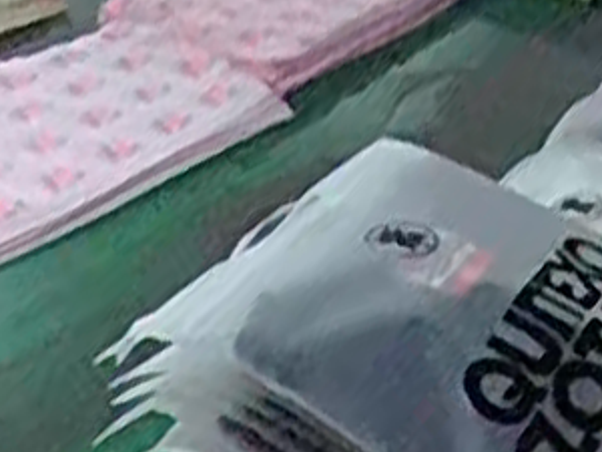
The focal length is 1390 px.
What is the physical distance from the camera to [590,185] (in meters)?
0.918

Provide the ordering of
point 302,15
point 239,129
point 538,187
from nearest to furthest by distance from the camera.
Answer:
point 538,187 < point 239,129 < point 302,15

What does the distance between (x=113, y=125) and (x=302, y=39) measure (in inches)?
9.37

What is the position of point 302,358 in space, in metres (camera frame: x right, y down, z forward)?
(0.000, 0.058, 0.608)

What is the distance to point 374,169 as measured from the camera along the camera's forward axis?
29.18 inches

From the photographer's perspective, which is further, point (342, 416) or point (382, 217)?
point (382, 217)

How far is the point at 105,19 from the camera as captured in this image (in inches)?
54.78

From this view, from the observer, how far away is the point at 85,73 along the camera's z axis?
1.282 m

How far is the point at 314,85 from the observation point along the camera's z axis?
52.36 inches

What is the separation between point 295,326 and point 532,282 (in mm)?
125

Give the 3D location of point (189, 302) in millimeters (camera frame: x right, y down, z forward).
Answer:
(-52, 36, 645)

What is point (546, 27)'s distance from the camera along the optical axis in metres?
1.830

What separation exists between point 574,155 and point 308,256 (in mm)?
364

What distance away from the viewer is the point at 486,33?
1517 millimetres

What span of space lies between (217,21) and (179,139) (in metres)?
0.200

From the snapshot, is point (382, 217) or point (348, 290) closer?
point (348, 290)

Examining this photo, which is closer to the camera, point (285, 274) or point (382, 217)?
point (285, 274)

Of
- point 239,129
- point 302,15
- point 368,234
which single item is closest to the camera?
point 368,234

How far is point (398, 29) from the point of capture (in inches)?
56.74

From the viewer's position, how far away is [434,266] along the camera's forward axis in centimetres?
66.7

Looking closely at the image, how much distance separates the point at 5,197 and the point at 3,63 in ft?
0.834

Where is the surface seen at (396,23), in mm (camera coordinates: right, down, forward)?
(99, -212, 1451)

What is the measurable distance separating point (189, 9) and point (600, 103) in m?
0.504
